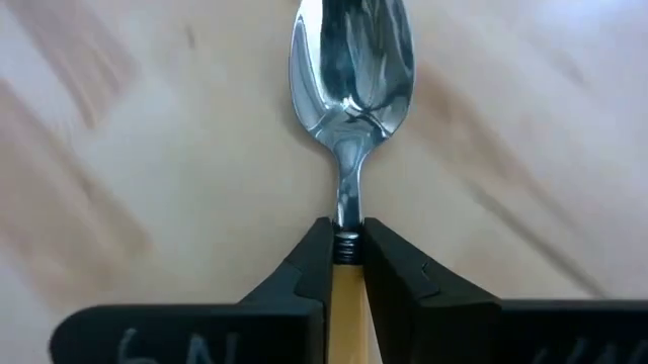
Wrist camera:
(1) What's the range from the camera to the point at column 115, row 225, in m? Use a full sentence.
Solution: The camera is separated from the point at column 115, row 225 by 0.097 m.
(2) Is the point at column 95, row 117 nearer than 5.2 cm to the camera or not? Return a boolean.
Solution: false
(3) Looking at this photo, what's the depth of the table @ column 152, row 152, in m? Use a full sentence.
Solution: The table @ column 152, row 152 appears at a camera distance of 0.098 m.
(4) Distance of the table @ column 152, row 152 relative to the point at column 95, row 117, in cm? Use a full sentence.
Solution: The Euclidean distance from the point at column 95, row 117 to the table @ column 152, row 152 measures 2.1 cm.
